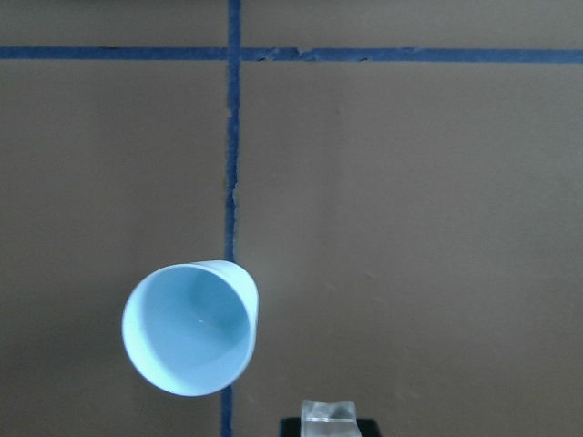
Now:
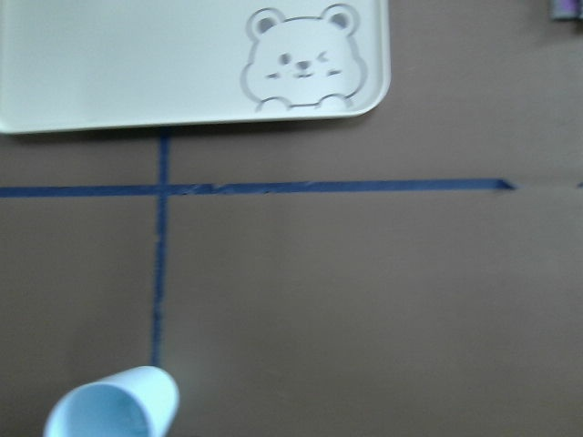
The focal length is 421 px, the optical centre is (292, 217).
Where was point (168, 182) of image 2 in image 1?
[240, 44]
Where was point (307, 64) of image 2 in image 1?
out of view
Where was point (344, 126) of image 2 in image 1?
out of view
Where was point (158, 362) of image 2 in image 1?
[233, 257]
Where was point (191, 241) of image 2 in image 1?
[270, 118]
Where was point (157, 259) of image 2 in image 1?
[229, 139]
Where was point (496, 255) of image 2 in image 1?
out of view
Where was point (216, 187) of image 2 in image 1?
[300, 51]
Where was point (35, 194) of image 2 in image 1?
[84, 58]
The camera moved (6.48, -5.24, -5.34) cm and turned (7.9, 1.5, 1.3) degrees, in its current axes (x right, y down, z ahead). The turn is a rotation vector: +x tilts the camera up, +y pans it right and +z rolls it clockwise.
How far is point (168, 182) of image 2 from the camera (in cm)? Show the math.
In image 1: (240, 44)
Lens distortion: small
Corrected for the turn = (240, 44) rotated by (-7.9, -1.5, -1.3) degrees = (228, 109)
Parallax in y = 109 - 182 = -73 px
Pixels from centre = 109 - 217 = -108 px
Depth = (focal length * move down - pixels from centre * move ahead) / parallax = (421 * (-5.24) - (-108) * (-5.34)) / (-73) = (-2206.04 - 576.72) / (-73) = -2782.76 / (-73) = 38.1 cm
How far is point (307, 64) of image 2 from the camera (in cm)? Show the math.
In image 1: out of view, so can't triangulate
Estimated depth: about 38.8 cm
